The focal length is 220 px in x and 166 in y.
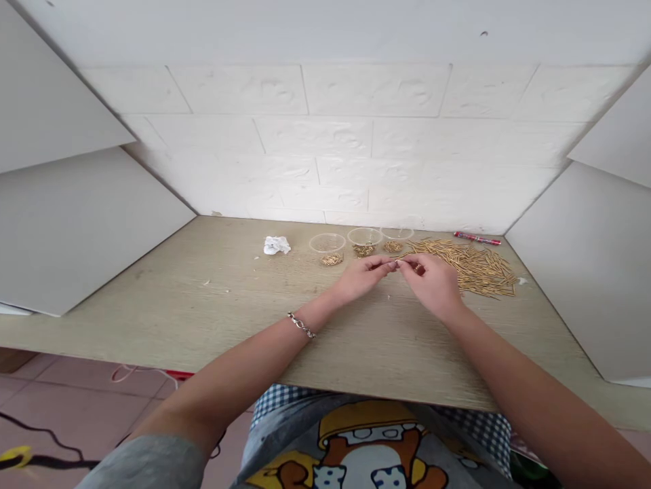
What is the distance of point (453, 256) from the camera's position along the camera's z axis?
16.21 inches

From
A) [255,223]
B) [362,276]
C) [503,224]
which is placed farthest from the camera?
[255,223]

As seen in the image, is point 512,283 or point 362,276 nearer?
point 362,276

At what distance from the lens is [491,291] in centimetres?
33.6

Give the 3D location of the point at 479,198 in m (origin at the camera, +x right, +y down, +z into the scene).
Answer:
(0.313, -0.124, 0.399)

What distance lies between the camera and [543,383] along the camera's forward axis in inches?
7.15

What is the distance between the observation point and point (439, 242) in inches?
18.01

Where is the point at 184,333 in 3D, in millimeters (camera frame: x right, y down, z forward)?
(-205, 173, 351)

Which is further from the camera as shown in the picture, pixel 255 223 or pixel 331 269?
pixel 255 223

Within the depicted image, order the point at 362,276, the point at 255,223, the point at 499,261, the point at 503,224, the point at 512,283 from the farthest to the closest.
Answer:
the point at 255,223 → the point at 503,224 → the point at 499,261 → the point at 512,283 → the point at 362,276

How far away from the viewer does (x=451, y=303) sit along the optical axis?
0.243 meters

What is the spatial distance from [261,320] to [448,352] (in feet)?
0.910

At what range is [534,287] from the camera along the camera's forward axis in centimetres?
33.4

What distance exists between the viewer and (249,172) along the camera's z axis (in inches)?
18.96

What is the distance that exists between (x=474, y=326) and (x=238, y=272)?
40.3 cm

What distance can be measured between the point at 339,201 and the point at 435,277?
31.6cm

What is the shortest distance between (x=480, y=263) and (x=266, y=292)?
1.356 feet

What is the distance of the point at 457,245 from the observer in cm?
44.5

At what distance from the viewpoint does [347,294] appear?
0.942 ft

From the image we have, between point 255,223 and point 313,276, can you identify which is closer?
point 313,276

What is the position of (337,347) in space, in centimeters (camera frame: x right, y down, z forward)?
(1.7, 18.6, 29.3)

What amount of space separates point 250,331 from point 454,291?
29.8 centimetres

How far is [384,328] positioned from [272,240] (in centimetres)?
31.2
